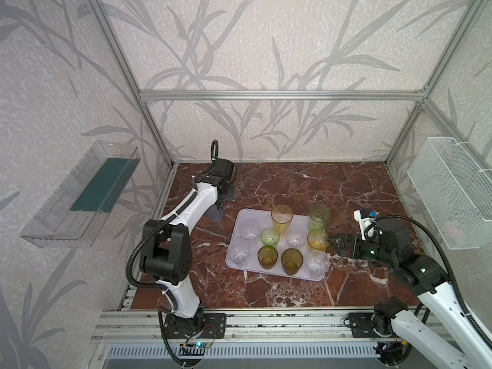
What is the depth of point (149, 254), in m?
0.487
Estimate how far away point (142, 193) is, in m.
1.037
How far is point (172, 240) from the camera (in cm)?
47.7
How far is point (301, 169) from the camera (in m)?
1.214
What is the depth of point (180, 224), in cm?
50.3
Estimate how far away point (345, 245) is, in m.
0.645
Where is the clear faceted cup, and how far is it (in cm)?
(248, 233), 95.8 cm
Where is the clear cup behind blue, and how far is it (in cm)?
(239, 255), 90.8 cm
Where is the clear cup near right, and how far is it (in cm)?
(296, 239), 94.6 cm
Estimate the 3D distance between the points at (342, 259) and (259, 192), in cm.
47.1
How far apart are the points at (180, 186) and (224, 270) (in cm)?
49.7
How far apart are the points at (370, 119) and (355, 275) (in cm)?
70.5
